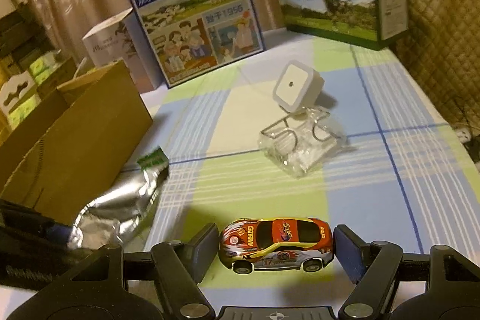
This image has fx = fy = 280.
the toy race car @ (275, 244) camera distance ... 12 cm
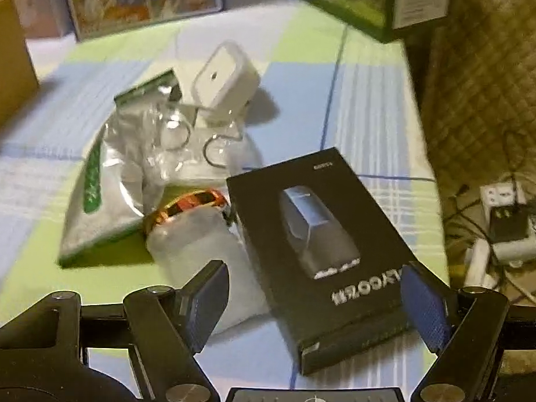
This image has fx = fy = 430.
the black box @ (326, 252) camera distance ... 23 cm
